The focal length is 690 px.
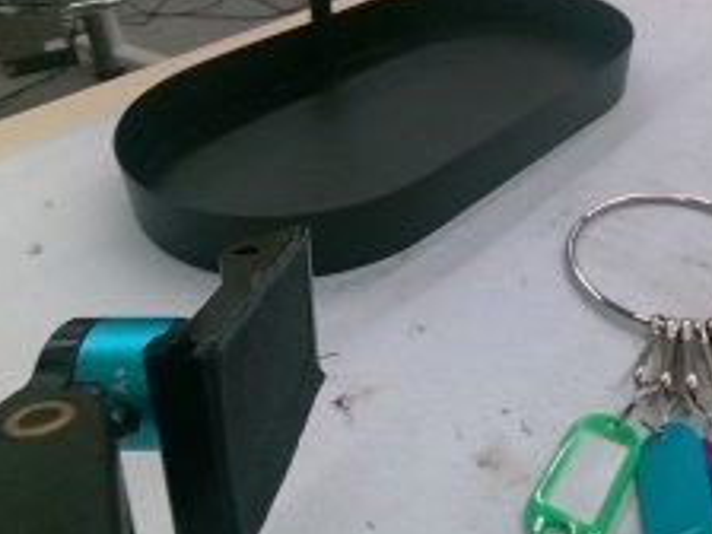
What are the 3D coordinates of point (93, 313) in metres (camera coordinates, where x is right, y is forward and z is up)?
(-0.093, 0.267, -0.017)

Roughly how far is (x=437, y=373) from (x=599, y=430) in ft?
0.180

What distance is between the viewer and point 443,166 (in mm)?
270

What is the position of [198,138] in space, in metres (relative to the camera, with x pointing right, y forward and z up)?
(-0.076, 0.356, 0.064)

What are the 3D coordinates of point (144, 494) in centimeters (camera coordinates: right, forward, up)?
(-5.8, 20.4, -6.4)

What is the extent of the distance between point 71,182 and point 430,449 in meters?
0.224

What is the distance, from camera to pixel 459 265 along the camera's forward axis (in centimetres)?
26.8

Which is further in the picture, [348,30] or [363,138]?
[348,30]

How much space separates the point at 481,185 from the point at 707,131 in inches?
5.34

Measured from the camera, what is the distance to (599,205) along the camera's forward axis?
0.956ft

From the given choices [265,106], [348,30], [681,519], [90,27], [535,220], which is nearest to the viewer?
[681,519]

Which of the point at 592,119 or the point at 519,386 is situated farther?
the point at 592,119

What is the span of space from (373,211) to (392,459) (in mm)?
95

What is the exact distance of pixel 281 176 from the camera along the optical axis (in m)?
0.325

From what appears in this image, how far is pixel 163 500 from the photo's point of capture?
0.201m

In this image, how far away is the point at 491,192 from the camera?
30.4 centimetres

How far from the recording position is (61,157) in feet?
1.175

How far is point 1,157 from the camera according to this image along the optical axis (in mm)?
364

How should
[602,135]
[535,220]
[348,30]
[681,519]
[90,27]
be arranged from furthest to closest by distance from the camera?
[90,27]
[348,30]
[602,135]
[535,220]
[681,519]

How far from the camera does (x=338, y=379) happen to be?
0.229 metres

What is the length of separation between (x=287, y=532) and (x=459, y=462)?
5.1cm

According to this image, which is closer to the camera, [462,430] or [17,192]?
[462,430]

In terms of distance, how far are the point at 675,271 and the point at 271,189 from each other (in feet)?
0.580
